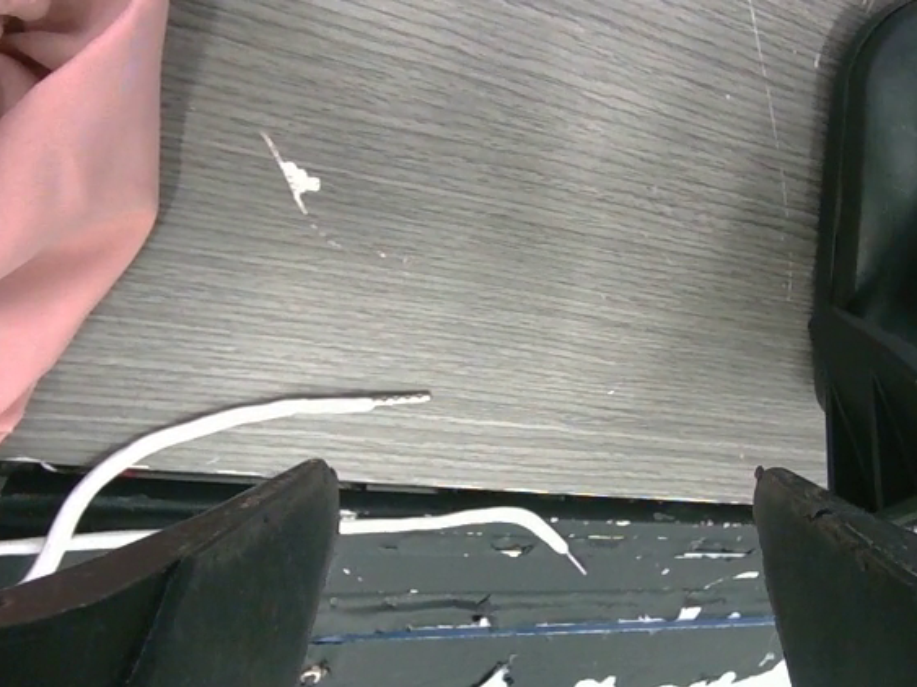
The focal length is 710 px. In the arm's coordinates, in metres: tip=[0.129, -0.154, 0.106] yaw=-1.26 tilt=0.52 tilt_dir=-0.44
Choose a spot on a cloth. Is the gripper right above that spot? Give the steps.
Cloth: pixel (10, 82)
Spot straight below the gripper: (441, 318)
Offset right in the picture ≈ -0.091 m
Offset up in the picture ≈ 0.074 m
Picture right, in the arm's axes = (cos(yaw), sin(yaw)) = (cos(-1.26), sin(-1.26)) = (0.306, -0.952)
Picture up, in the arm's axes = (-sin(yaw), cos(yaw)) = (0.952, 0.306)
Move = offset right × picture right + offset up × picture up = -0.091 × (0.306, -0.952) + 0.074 × (0.952, 0.306) = (0.043, 0.109) m
Goal = tip + move = (0.129, -0.154) + (0.043, 0.109) = (0.172, -0.045) m
Distance to move = √(0.043² + 0.109²) = 0.117 m
Lined up (within 0.02 m)? 0.117 ≥ 0.02, so no
